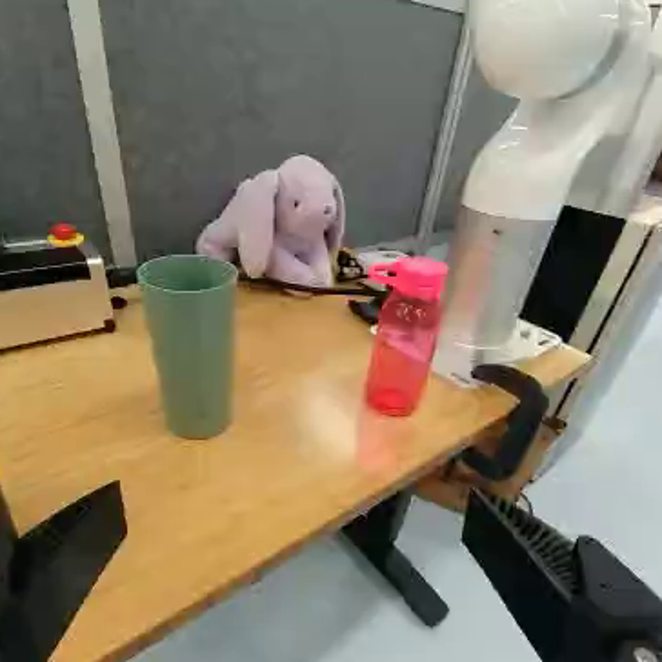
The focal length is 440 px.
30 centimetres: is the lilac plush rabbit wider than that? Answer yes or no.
No.

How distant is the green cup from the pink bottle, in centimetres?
21.3

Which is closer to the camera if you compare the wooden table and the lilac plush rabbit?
wooden table

